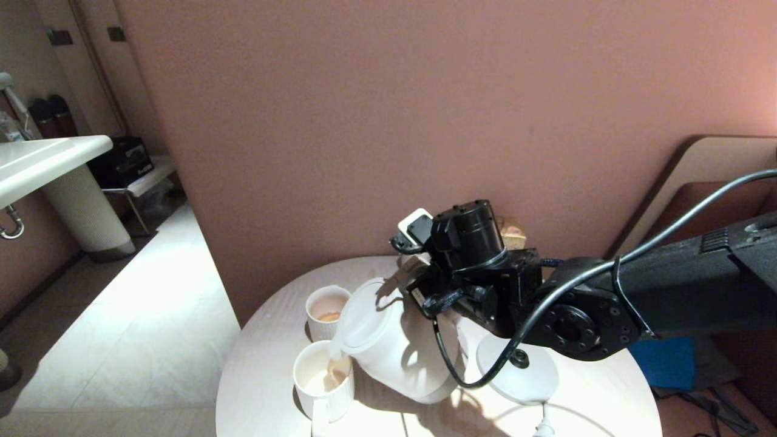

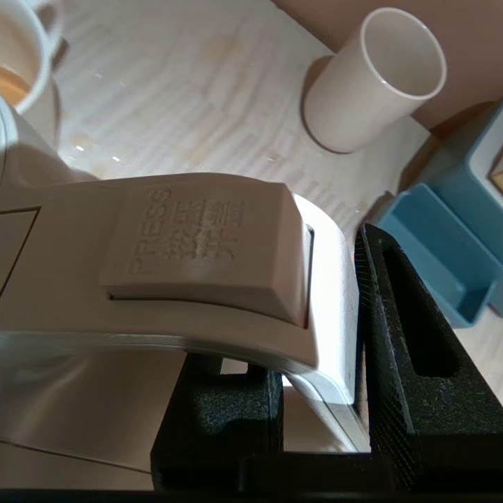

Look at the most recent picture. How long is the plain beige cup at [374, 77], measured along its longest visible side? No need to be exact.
Estimated 0.12 meters.
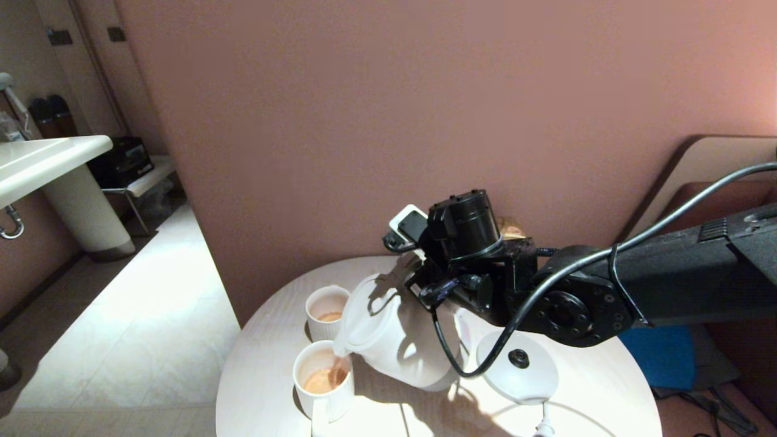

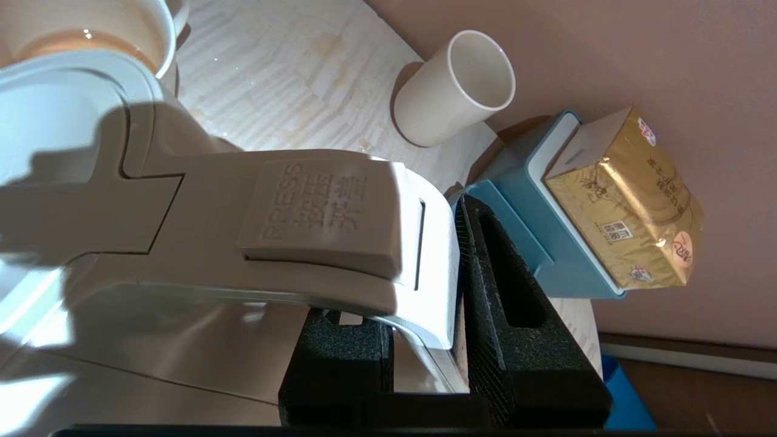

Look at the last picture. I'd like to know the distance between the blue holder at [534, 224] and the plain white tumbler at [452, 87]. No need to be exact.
approx 0.15 meters
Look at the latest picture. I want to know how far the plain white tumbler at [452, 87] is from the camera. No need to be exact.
Estimated at 0.31 meters.
